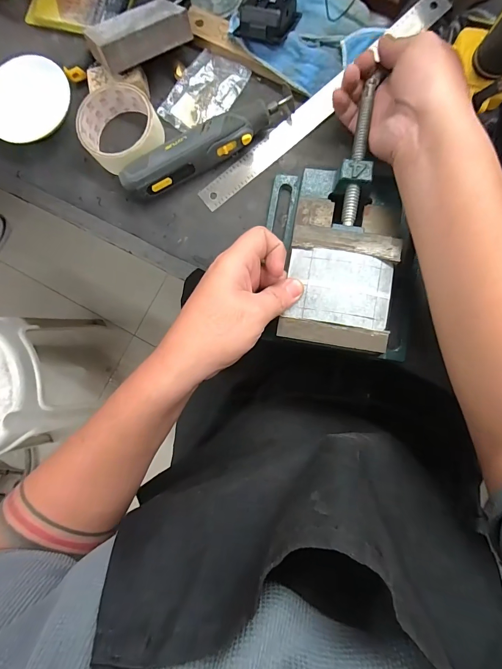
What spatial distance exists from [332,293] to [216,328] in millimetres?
119

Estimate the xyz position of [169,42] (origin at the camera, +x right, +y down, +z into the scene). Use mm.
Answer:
(-88, -316, 365)

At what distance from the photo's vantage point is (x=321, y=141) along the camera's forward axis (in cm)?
38.6

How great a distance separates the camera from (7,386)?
724 mm

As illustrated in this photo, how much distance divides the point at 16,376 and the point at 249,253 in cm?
70.0

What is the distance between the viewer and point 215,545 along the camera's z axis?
0.212 meters

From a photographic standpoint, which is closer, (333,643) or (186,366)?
(333,643)

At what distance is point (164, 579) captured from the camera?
0.639ft

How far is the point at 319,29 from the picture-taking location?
0.387 m

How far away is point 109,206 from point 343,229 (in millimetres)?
272

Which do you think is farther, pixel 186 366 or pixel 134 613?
pixel 186 366

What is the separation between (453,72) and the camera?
10.35 inches

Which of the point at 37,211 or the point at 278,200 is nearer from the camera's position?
the point at 278,200

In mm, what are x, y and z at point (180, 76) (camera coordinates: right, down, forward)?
(-82, -300, 393)

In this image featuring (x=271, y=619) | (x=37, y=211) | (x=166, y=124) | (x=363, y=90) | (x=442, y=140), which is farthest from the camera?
(x=37, y=211)

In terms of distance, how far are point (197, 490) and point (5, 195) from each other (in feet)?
4.860

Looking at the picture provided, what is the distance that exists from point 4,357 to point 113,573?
2.321 ft

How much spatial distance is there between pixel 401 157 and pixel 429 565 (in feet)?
1.008

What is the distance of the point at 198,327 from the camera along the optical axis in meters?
0.263

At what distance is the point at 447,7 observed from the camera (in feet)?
1.182

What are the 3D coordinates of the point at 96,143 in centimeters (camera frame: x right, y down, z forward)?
(-18.2, -22.5, 39.7)

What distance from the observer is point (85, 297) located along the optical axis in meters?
1.237

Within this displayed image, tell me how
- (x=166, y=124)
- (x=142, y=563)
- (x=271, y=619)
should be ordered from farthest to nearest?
(x=166, y=124), (x=142, y=563), (x=271, y=619)
